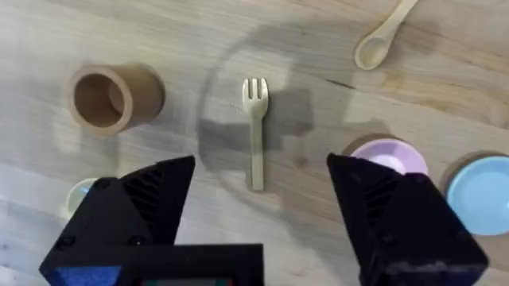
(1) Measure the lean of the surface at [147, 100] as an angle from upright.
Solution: approx. 1°
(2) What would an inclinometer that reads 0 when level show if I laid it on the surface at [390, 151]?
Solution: approx. 19°
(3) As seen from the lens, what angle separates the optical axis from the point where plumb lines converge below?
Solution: approx. 15°
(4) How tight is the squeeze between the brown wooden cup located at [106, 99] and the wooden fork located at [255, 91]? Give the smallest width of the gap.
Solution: approx. 0.08 m
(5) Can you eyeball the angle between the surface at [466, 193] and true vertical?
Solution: approx. 84°
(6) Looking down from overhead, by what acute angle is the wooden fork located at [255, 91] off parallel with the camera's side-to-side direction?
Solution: approx. 89°
